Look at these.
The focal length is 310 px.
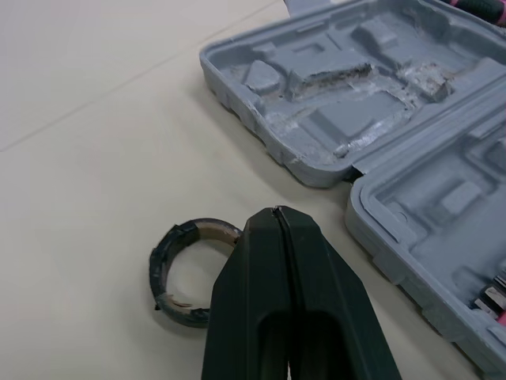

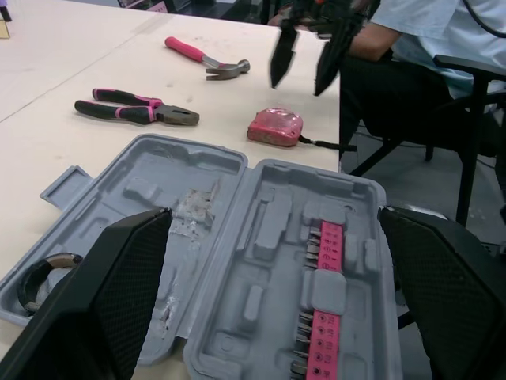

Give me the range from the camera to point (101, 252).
About 6.6 cm from the camera.
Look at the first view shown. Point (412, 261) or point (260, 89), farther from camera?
Point (260, 89).
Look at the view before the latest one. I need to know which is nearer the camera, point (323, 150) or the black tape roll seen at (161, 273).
Looks like the black tape roll seen at (161, 273).
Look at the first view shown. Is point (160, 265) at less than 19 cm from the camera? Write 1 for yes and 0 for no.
1
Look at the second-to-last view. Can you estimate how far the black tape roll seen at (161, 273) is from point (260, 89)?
Best guess: 12.7 cm.
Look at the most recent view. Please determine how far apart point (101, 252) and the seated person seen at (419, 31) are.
roughly 106.5 cm
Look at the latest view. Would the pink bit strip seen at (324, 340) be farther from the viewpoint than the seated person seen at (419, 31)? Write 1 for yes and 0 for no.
0
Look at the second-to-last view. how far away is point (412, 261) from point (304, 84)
About 12.9 cm apart.
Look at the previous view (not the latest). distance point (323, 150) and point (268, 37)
Roughly 9.8 cm in a straight line.
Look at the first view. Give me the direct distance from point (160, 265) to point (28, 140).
I get 12.9 cm.
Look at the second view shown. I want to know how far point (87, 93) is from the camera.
Roughly 42.3 cm.
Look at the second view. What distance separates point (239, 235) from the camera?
Looks like 23.5 cm.
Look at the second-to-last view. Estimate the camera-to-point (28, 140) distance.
18.7 cm from the camera.
